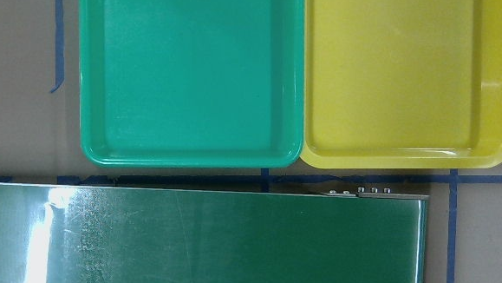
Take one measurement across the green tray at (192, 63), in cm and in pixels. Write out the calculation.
Physical size ≈ 24.8 cm
Edges: (81, 74), (303, 74)
Size in the image = 303 - 81 = 222 px
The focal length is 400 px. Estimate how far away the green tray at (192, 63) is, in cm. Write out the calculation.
Distance = focal length * physical size / size in the image = 400 * 24.8 / 222 = 44.7 cm
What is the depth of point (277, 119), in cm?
47.9
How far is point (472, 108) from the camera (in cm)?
49.4
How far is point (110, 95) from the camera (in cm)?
47.3
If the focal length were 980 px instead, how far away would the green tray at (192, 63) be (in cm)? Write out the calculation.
Distance = focal length * physical size / size in the image = 980 * 24.8 / 222 = 109.5 cm
